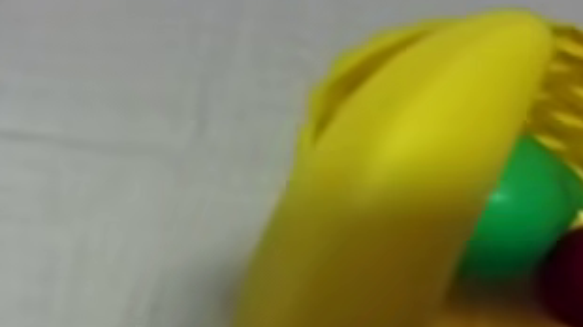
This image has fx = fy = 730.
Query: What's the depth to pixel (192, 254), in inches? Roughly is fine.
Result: That's 13 in.
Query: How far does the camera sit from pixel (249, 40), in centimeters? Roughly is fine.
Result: I'd estimate 36 cm.
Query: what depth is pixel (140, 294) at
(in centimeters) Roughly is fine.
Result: Roughly 32 cm.
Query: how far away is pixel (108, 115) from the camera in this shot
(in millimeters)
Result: Roughly 346 mm.
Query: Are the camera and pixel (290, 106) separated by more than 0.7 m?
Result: nope
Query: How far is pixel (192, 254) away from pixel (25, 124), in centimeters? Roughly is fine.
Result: Looks like 11 cm.
